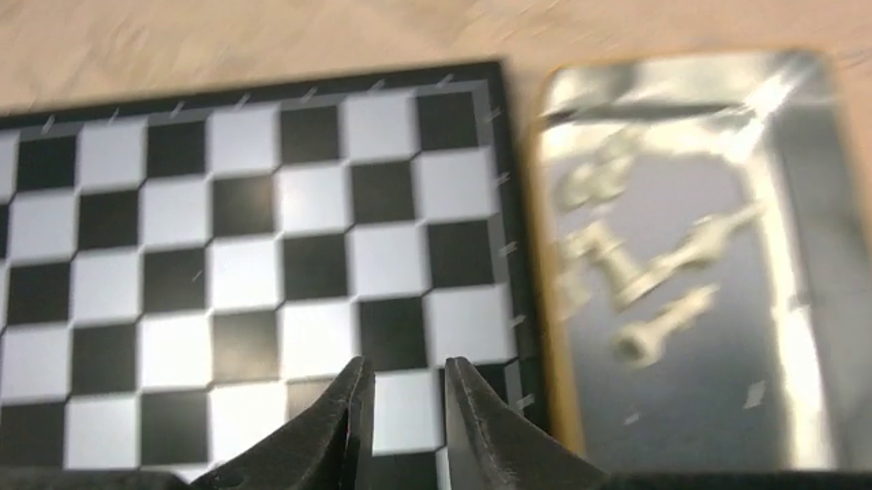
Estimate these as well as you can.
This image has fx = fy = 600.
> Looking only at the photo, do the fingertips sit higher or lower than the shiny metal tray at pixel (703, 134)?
lower
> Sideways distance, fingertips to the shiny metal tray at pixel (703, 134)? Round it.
13 cm to the right
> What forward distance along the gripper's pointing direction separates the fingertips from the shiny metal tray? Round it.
15 cm
